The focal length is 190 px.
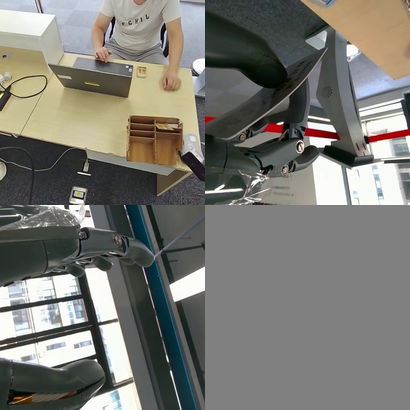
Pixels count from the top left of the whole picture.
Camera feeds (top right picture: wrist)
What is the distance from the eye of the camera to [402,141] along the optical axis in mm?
3567

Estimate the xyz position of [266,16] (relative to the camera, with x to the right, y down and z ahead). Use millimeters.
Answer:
(-298, -612, 1304)

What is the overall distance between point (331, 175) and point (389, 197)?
1089mm

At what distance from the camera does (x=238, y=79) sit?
2.17m

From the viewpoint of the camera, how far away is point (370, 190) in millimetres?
3680

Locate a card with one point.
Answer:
(275, 98)

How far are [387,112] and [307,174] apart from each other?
2.07 metres

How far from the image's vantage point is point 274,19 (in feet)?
4.40

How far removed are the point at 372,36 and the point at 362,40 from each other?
20 millimetres

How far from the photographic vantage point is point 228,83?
7.321 feet

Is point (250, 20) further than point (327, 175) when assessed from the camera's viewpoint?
No

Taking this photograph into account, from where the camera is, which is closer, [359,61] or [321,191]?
[359,61]

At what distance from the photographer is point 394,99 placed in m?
3.41

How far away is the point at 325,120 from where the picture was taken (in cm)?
385.6

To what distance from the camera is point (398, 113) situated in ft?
12.31

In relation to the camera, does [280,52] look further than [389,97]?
No

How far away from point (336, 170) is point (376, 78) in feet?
6.38

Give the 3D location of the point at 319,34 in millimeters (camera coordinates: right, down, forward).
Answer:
(91, -542, 1518)
